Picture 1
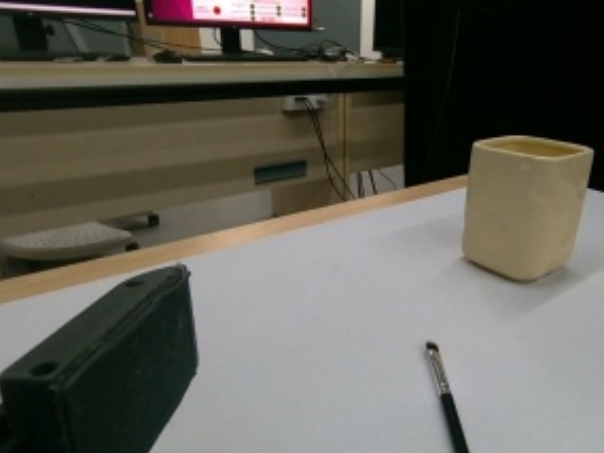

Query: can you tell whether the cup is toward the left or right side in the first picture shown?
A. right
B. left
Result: A.
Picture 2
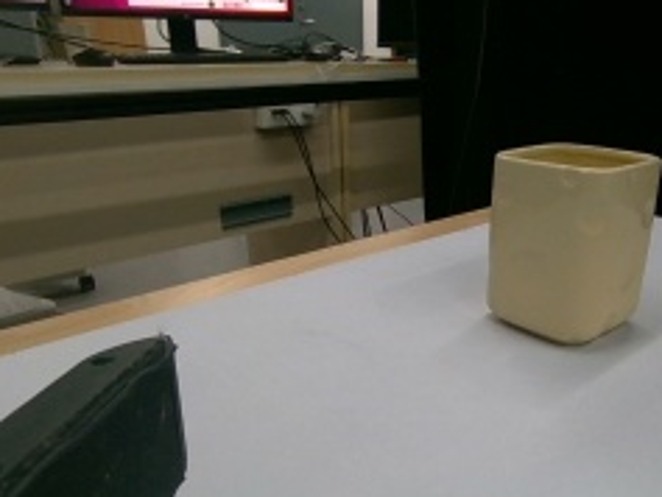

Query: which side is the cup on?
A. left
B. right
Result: B.
